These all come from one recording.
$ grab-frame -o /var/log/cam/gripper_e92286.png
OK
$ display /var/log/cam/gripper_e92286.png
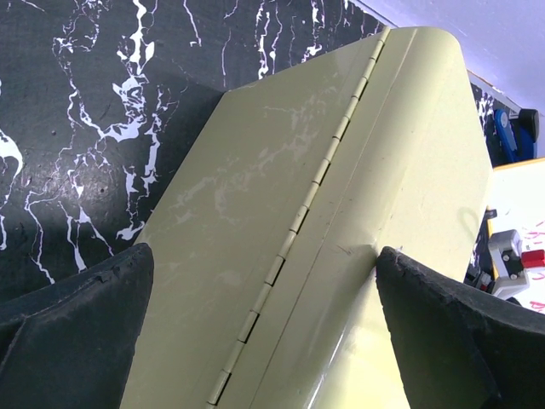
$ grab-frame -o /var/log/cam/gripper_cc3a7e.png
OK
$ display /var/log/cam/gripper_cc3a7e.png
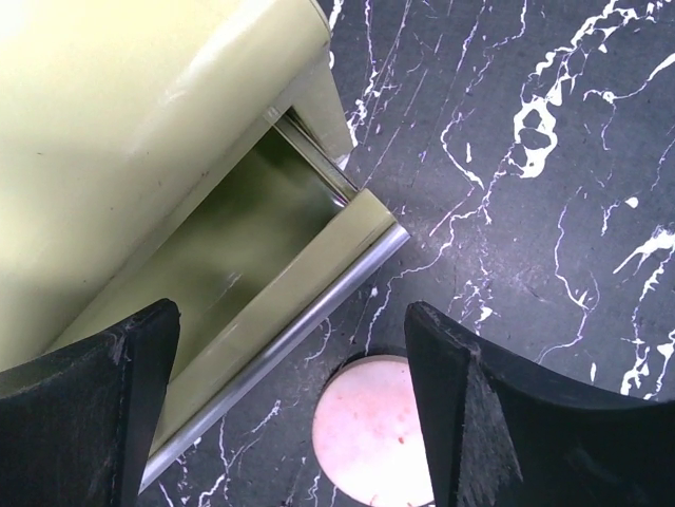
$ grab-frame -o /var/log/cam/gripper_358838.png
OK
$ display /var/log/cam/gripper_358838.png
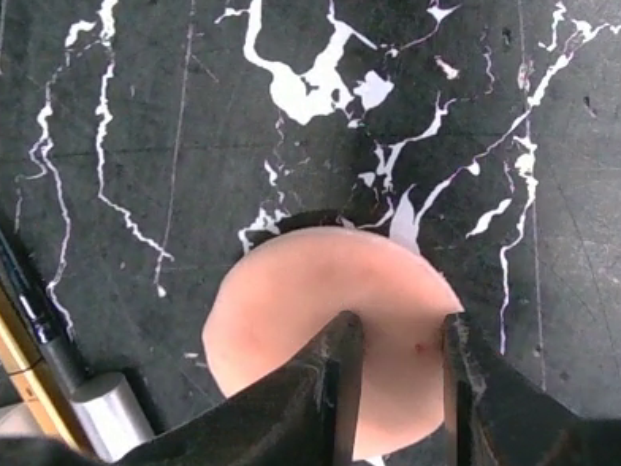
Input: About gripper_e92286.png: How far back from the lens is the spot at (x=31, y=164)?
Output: 0.244 metres.
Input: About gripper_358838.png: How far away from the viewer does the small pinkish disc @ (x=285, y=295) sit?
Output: 0.151 metres.
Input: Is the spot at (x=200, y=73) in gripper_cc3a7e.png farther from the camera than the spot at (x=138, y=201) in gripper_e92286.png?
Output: No.
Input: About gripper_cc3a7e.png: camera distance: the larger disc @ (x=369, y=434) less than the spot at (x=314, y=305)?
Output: No.
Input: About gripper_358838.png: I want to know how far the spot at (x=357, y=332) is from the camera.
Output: 0.143 metres.
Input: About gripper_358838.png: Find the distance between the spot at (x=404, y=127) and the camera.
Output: 0.139 metres.
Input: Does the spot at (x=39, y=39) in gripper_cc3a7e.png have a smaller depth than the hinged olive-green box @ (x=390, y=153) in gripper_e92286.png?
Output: Yes.
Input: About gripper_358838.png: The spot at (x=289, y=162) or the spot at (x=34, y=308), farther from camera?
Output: The spot at (x=34, y=308).
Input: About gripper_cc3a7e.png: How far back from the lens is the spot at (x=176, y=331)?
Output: 0.143 metres.
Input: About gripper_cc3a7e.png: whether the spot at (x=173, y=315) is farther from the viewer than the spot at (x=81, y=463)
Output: Yes.
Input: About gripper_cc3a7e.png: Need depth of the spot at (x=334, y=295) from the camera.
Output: 0.124 metres.
